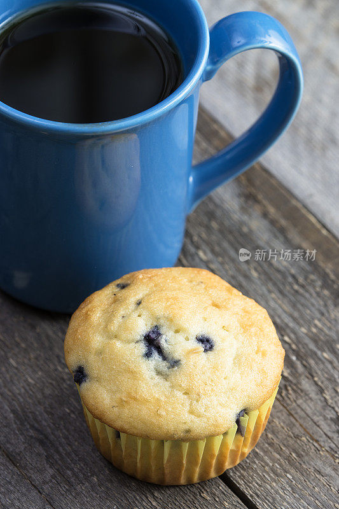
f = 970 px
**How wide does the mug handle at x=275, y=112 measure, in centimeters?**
3.4

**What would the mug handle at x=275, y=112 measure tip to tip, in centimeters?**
7.2

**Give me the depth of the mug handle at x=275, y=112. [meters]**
0.342

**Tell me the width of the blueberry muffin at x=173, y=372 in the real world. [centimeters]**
6.9

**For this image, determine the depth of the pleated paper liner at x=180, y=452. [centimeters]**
30.6

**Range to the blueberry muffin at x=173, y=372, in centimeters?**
30.3

